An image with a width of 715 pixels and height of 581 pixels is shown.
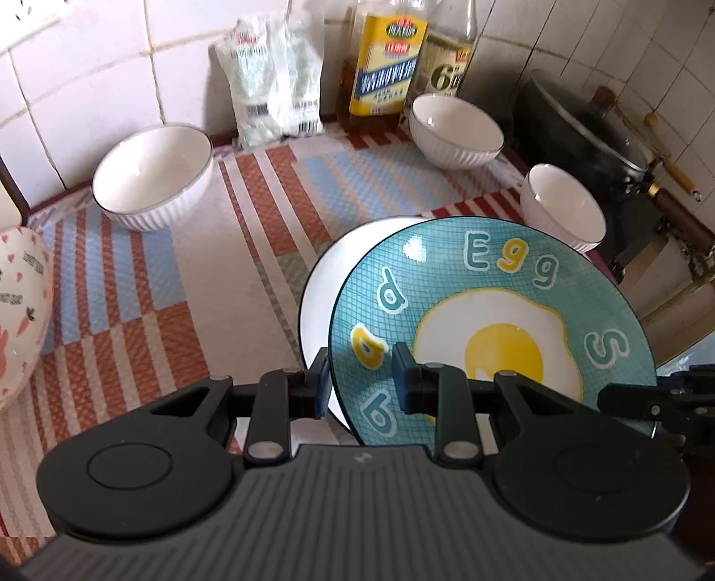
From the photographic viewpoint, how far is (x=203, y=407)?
7.2 centimetres

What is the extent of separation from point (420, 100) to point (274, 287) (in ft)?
0.89

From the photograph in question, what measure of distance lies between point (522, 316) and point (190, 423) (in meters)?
0.18

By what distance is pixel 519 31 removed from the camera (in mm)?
386

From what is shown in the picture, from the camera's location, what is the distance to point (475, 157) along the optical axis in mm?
318

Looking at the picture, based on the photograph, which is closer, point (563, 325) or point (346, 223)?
point (563, 325)

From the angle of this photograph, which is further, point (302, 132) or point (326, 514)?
point (302, 132)

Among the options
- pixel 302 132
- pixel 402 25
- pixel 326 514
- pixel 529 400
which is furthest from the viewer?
pixel 302 132

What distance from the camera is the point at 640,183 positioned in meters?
0.34

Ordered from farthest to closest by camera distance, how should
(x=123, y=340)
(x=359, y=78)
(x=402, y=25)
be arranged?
(x=359, y=78)
(x=402, y=25)
(x=123, y=340)

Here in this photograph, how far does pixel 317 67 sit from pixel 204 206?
189 millimetres

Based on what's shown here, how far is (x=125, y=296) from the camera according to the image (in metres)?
0.22

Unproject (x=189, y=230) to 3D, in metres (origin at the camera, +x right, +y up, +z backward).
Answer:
(-0.151, 0.041, -0.262)

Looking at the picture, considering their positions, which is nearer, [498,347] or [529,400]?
[529,400]

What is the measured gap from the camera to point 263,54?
0.27 metres

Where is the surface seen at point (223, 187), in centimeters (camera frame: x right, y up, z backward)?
(-13.4, 8.7, -29.4)

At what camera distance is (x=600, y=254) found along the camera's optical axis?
1.378ft

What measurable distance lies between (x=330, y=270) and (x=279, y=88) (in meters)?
0.21

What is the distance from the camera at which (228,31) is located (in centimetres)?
24.2

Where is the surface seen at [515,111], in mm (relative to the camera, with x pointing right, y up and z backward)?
(238, 258, -433)

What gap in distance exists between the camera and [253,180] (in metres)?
0.30

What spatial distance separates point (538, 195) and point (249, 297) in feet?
1.06

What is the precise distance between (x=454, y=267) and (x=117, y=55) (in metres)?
0.35
